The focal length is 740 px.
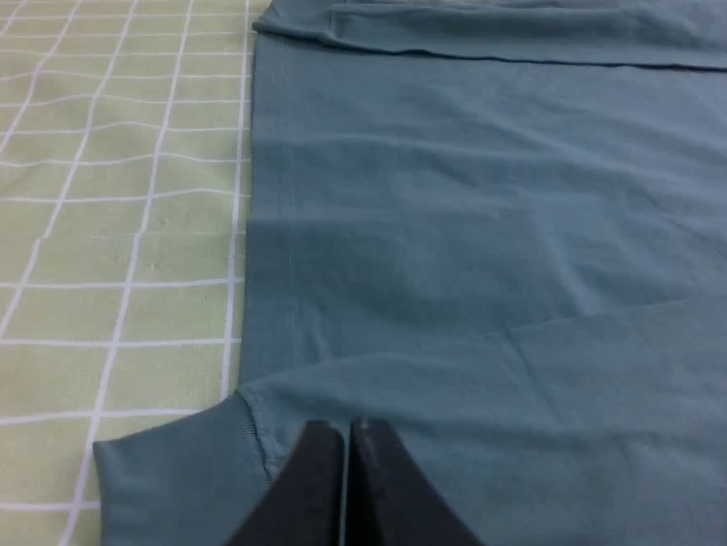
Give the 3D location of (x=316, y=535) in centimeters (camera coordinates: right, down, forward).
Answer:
(-0.5, 2.9, 8.0)

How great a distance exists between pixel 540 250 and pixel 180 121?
0.242 meters

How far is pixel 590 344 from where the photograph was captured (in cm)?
31.9

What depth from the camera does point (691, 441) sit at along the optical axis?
281 mm

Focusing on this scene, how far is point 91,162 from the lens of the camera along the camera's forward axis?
42.6 cm

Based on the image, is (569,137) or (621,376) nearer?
(621,376)

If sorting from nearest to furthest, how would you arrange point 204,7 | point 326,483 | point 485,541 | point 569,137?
point 326,483
point 485,541
point 569,137
point 204,7

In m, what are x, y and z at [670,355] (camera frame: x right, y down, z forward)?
(0.128, 0.035, 0.315)

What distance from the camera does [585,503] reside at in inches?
10.15

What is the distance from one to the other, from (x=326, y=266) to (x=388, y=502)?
0.269m

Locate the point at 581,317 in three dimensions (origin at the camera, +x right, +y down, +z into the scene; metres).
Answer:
(0.097, 0.020, 0.333)

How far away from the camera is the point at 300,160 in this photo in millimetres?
434

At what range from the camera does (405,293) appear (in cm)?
34.1

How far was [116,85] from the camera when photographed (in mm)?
507

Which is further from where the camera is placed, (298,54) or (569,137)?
(298,54)

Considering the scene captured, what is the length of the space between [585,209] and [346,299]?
14.8 cm

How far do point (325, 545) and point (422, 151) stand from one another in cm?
38.3

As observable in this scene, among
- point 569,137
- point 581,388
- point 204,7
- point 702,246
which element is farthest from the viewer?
point 204,7

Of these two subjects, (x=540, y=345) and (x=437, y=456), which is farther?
(x=540, y=345)

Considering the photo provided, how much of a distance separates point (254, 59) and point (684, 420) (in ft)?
1.285

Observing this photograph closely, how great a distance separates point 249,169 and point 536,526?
0.853 ft

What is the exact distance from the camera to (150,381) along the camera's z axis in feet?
0.961

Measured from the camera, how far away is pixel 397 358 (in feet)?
1.013
